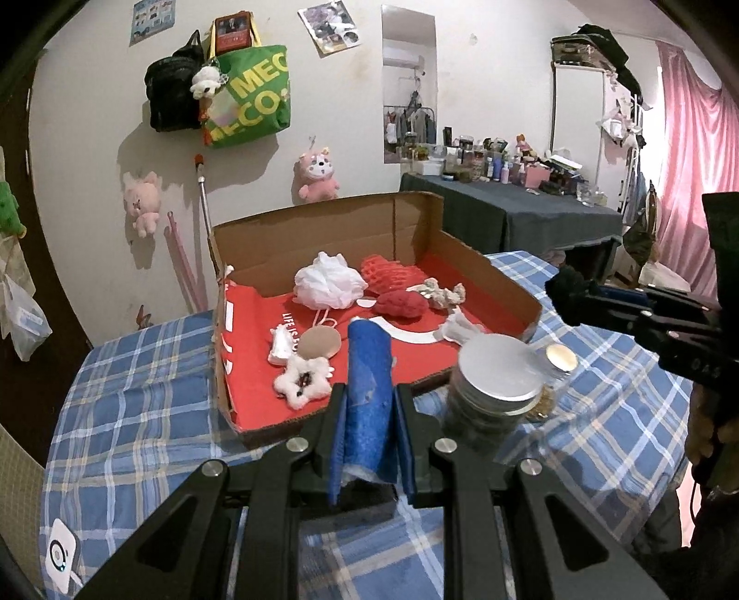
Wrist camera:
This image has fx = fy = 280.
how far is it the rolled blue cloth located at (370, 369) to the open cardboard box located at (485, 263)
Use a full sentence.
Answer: The Euclidean distance from the rolled blue cloth located at (370, 369) to the open cardboard box located at (485, 263) measures 0.320 m.
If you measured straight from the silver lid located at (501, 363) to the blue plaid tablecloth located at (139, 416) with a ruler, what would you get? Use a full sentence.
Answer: Measured point to point, the silver lid located at (501, 363) and the blue plaid tablecloth located at (139, 416) are 0.383 m apart.
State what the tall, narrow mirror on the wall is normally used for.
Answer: Seeing your reflection
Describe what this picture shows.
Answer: A gripper holds a blue item over a plaid-covered surface with jars and an open, red-lined box of small items, in a room with bags and plush toys hanging on the wall.
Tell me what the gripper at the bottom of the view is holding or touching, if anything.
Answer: It is holding a blue, roll-shaped item between its jaws.
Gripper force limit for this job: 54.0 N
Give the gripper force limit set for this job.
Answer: 54.0 N
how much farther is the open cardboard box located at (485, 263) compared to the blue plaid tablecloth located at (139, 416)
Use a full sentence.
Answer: Compared with the blue plaid tablecloth located at (139, 416), the open cardboard box located at (485, 263) is farther from the lens by 0.125 m.
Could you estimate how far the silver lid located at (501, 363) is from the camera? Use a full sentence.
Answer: Along the camera's viewing axis, the silver lid located at (501, 363) is 0.154 m out.
